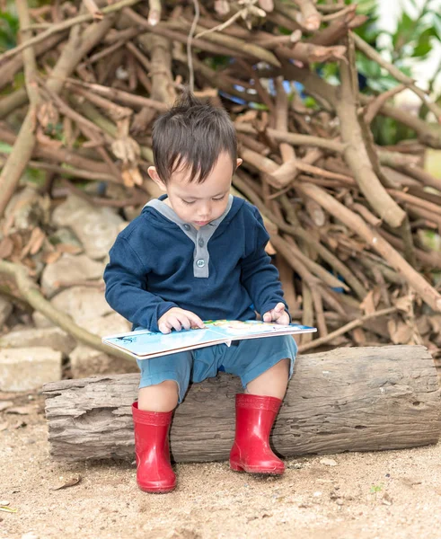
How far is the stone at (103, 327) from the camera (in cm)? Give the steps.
Opposite edges: (69, 361), (135, 361)
True size ≈ 28.7 cm
Size in the image = 135 − 69 = 66 px
Focal length ≈ 690 px
Depth = focal length × true size / size in the image = 690 × 28.7 / 66 = 300.0 cm
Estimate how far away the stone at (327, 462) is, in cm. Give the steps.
Opposite edges: (319, 461), (338, 464)
True size ≈ 5.6 cm
Size in the image = √((338 − 319)² + (464 − 461)²) = 19 px
Depth = focal length × true size / size in the image = 690 × 5.6 / 19 = 203.4 cm
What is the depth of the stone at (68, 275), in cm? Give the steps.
Opposite edges: (40, 283), (104, 263)
True size ≈ 33.0 cm
Size in the image = √((104 − 40)² + (283 − 263)²) = 67 px
Depth = focal length × true size / size in the image = 690 × 33.0 / 67 = 339.9 cm
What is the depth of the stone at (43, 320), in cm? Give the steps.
Opposite edges: (33, 311), (54, 326)
True size ≈ 12.4 cm
Size in the image = √((54 − 33)² + (326 − 311)²) = 26 px
Depth = focal length × true size / size in the image = 690 × 12.4 / 26 = 329.1 cm
